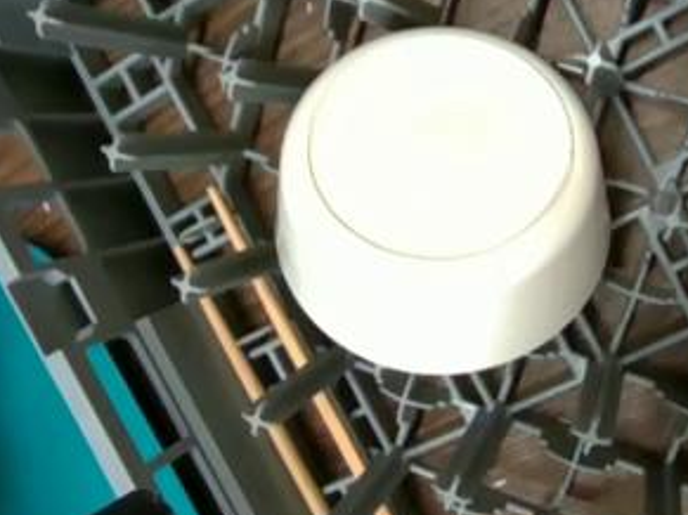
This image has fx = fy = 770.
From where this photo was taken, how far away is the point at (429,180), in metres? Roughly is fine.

About 0.23 m.

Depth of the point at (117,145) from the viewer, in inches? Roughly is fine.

About 11 in.

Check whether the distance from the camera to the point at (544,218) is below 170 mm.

Nope.

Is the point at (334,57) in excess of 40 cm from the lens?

Nope.

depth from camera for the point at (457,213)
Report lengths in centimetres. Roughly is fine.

About 22 cm.

